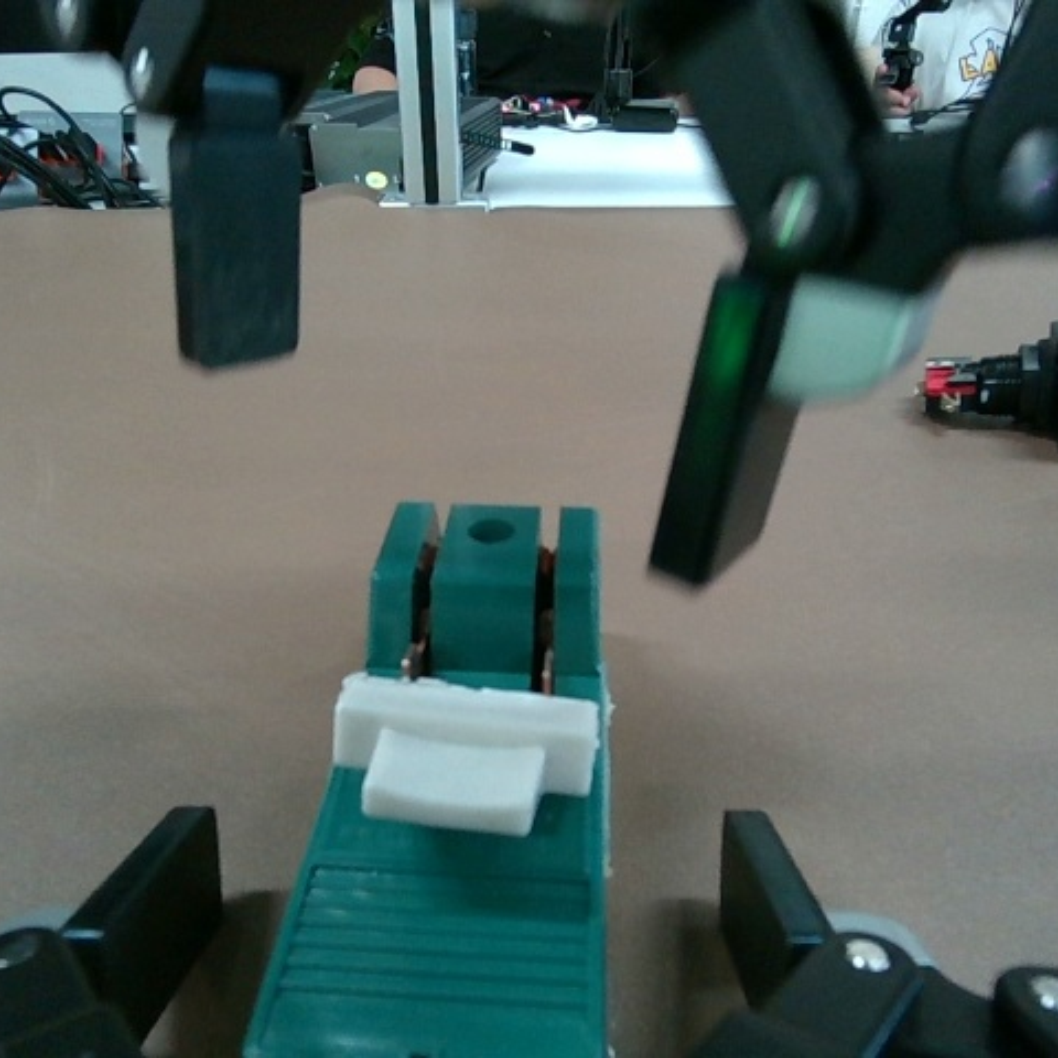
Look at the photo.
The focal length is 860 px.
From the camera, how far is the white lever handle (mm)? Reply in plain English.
Depth: 121 millimeters.
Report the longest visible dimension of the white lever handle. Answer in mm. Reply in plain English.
It comes to about 37 millimeters.
